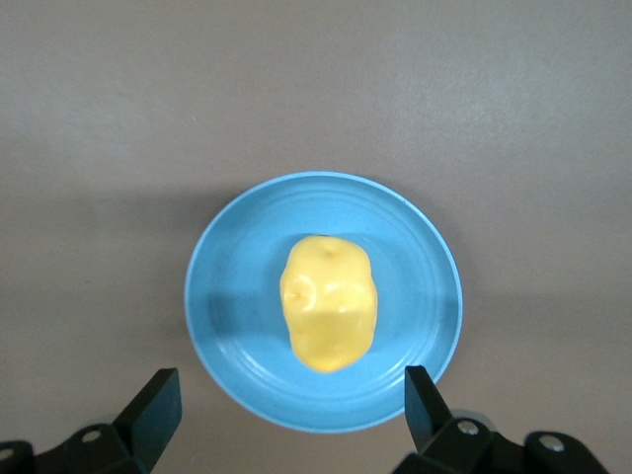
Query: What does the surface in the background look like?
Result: It is a plain, smooth, greyish-brown surface.
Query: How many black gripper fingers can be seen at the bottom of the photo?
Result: There are two black gripper fingers.
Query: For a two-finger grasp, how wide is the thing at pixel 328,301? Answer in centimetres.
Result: 6.1 cm
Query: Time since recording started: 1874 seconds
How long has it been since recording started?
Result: 1874 seconds
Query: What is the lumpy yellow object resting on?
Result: A round blue plate
